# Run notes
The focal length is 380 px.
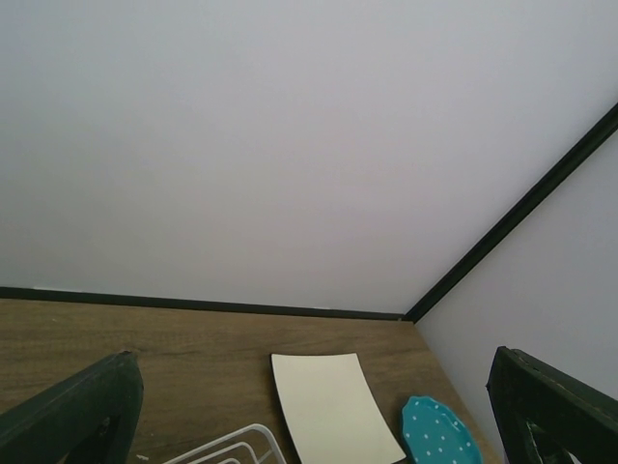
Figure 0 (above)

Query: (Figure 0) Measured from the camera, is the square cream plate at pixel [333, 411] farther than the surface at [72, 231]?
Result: Yes.
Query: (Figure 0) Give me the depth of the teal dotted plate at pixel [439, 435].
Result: Looks like 75.0 centimetres.
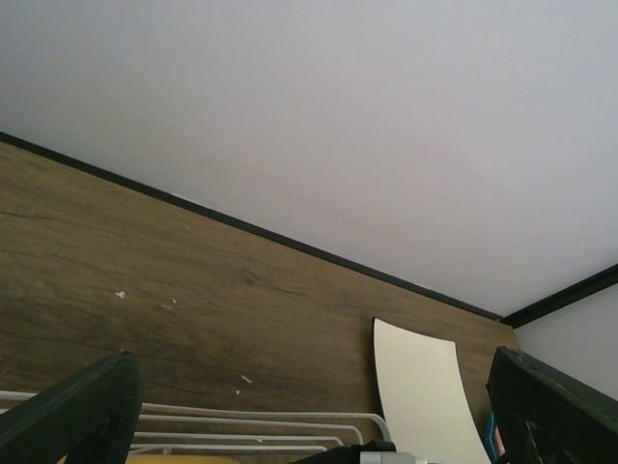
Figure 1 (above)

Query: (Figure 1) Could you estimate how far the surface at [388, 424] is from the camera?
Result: 54.1 centimetres, roughly.
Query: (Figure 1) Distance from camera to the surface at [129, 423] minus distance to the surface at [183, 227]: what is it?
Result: Depth difference is -45.9 centimetres.
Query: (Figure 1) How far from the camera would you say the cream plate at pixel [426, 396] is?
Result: The cream plate at pixel [426, 396] sits about 61.7 centimetres away.
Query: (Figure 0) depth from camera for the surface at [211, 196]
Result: It's about 57.5 centimetres away.
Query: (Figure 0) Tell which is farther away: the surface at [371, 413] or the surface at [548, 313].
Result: Looks like the surface at [548, 313].
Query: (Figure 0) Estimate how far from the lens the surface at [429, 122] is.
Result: The camera is 63.3 centimetres from the surface at [429, 122].
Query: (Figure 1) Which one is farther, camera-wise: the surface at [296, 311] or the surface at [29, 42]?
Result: It's the surface at [296, 311].
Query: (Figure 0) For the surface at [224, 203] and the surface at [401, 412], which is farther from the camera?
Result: The surface at [401, 412] lies farther out.
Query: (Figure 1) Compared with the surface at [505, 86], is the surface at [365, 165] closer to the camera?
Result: No.
